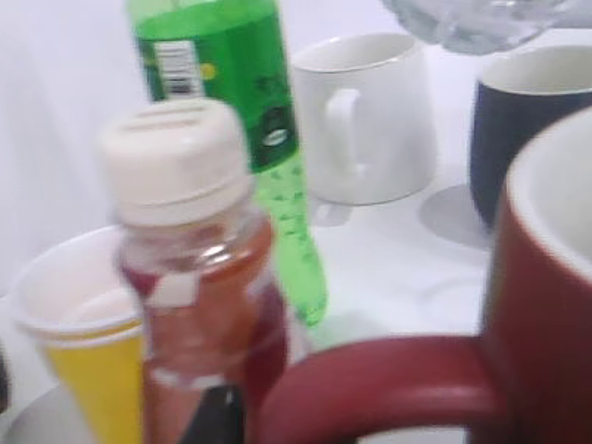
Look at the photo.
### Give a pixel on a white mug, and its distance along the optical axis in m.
[367, 118], 0.432 m

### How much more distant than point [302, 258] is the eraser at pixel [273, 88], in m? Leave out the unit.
not in the image

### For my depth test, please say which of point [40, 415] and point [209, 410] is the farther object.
point [40, 415]

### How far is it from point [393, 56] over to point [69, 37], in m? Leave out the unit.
0.203

